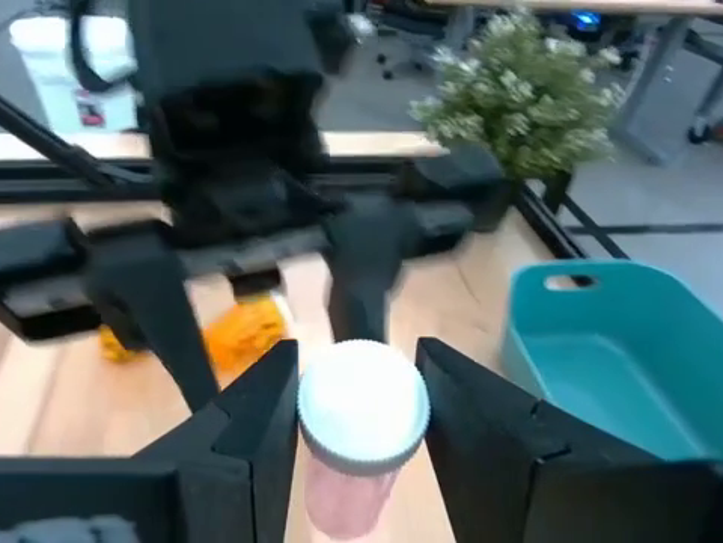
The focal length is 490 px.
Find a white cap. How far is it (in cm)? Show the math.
Position in the image: (362, 400)
Endpoints: (363, 341), (363, 474)
Span in pixels = 474 − 341 = 133 px
Physical span ≈ 2.6 cm
Distance from the camera = focal length × physical span / span in pixels = 490 × 2.6 / 133 = 9.6 cm
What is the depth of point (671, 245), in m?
2.061
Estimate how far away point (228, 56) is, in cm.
12.8
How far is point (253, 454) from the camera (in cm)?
6.0
